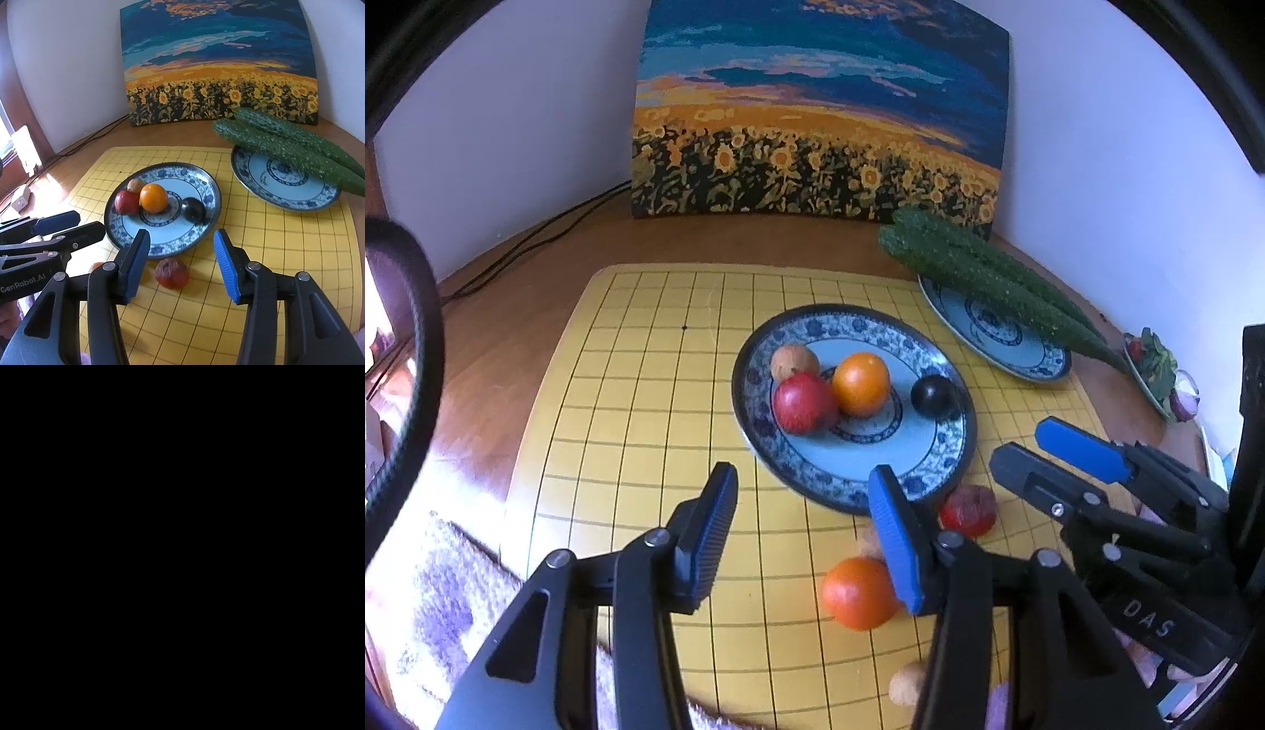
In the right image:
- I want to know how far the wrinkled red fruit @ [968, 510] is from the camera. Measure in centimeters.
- Roughly 14.5 centimeters
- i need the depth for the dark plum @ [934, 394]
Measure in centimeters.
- Roughly 18.7 centimeters
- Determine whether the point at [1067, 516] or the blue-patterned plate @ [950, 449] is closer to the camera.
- The point at [1067, 516]
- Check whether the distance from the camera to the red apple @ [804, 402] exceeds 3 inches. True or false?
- True
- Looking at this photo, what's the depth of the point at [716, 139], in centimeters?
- Roughly 29.2 centimeters
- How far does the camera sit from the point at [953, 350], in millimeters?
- Roughly 256 millimeters
